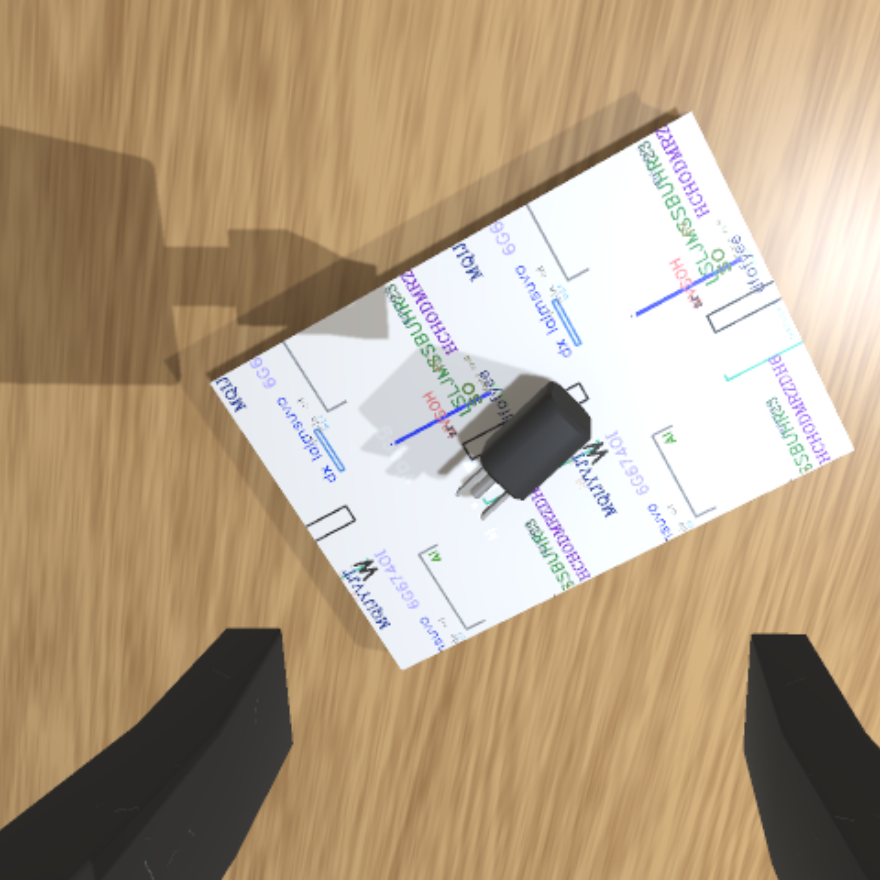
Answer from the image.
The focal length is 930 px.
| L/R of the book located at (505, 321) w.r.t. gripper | left |
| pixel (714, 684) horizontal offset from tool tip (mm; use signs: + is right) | 64 |
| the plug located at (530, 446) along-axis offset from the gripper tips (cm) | 19.8 |
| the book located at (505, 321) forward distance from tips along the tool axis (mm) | 232 |
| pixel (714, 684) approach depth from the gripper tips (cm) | 24.2 |
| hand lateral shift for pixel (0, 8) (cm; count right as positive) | -20.2 |
